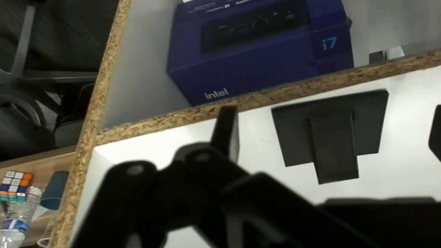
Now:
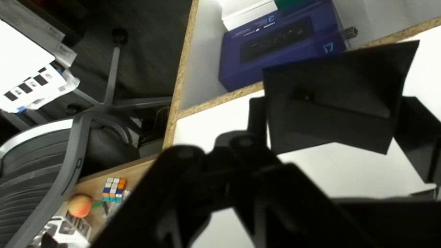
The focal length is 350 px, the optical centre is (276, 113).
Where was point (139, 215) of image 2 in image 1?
on the gripper
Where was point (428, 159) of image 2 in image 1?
on the gripper
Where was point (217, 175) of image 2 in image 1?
on the gripper
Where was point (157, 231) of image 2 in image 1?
on the gripper
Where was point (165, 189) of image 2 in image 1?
on the gripper
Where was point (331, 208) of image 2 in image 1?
on the gripper
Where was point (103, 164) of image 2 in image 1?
[2, 150]
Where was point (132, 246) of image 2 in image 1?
on the gripper
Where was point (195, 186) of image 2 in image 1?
on the gripper
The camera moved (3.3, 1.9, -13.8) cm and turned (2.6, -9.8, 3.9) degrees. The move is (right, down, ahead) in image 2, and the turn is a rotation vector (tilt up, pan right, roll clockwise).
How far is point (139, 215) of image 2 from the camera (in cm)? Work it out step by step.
In image 1: it moves with the camera, so can't triangulate
Depth by eye ≈ 8.7 cm
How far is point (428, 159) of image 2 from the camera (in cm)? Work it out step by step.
In image 1: it moves with the camera, so can't triangulate
Depth by eye ≈ 13.3 cm
